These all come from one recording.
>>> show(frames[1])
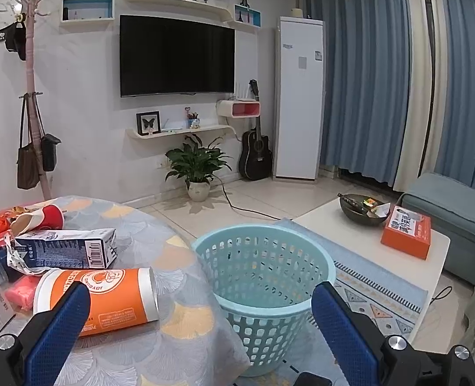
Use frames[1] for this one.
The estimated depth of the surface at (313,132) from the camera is 2.6 m.
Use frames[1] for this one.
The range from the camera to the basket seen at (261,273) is 0.6 m.
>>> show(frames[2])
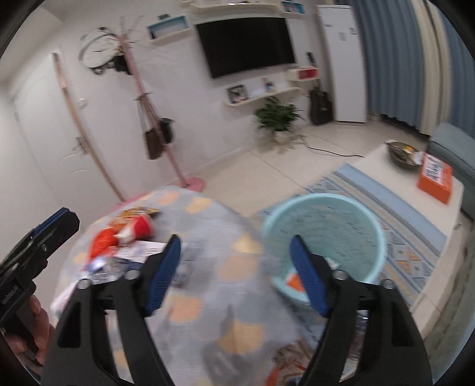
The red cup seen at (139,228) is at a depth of 0.3 m.
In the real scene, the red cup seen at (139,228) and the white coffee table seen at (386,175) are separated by 1.0 m, point to point.
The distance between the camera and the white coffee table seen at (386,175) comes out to 0.7 m.
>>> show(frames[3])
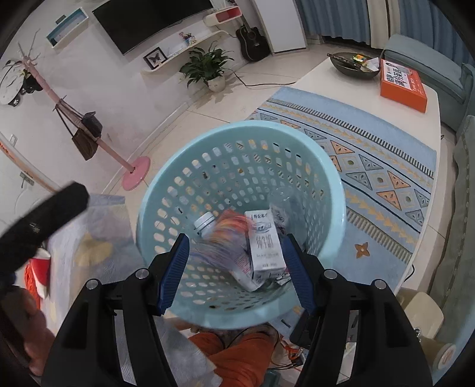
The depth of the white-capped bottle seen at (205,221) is 0.3 m.
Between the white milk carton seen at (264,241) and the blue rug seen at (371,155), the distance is 0.4 m.
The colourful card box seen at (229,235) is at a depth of 0.3 m.
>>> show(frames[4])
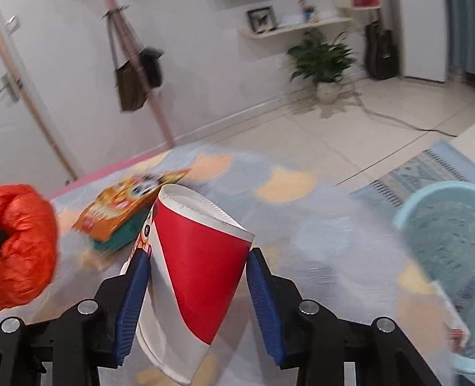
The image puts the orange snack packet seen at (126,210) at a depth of 0.2 m.
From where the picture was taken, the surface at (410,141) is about 1.4 m away.
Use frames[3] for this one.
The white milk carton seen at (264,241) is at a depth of 0.3 m.
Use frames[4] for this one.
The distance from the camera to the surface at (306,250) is 0.2 m.
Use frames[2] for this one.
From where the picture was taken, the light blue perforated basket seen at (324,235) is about 0.5 m away.
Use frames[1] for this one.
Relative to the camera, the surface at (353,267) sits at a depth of 0.9 m.
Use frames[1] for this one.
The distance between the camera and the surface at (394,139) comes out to 2.3 m.
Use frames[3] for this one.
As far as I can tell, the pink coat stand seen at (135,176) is 1.4 m from the camera.
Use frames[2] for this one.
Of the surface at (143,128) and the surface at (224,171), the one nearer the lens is the surface at (143,128).
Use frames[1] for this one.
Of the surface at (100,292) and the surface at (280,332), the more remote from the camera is the surface at (280,332).
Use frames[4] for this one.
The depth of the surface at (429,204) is 0.3 m.
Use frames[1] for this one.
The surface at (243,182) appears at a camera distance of 2.7 m.
